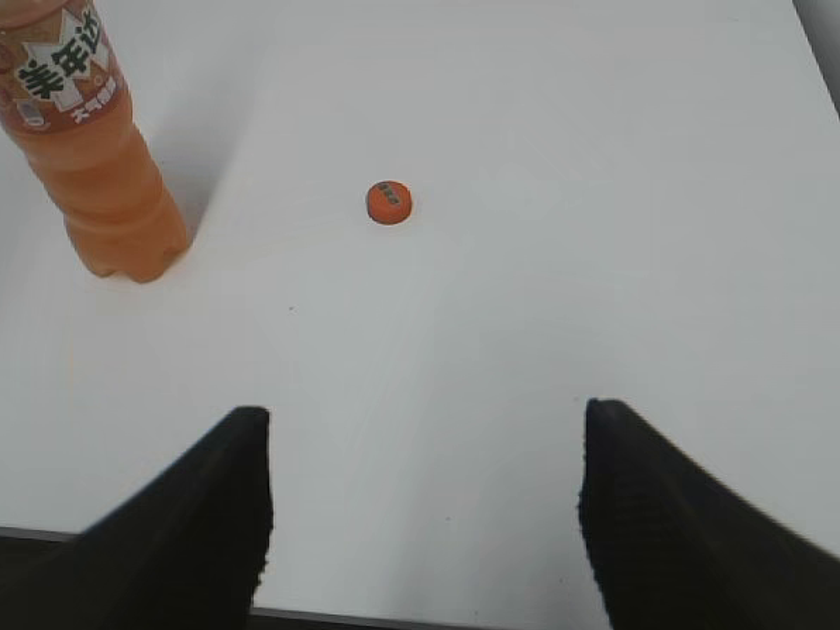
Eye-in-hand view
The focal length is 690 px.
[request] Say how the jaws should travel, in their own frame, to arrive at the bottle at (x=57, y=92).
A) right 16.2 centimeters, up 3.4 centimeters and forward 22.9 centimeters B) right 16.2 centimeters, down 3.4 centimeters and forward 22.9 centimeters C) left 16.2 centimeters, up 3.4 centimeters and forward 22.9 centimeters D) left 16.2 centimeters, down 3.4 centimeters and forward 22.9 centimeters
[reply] C
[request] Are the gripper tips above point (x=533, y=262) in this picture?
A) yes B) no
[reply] B
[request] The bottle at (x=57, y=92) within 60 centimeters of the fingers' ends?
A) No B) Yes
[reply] B
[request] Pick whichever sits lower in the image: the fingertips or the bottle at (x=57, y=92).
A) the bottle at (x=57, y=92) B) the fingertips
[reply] B
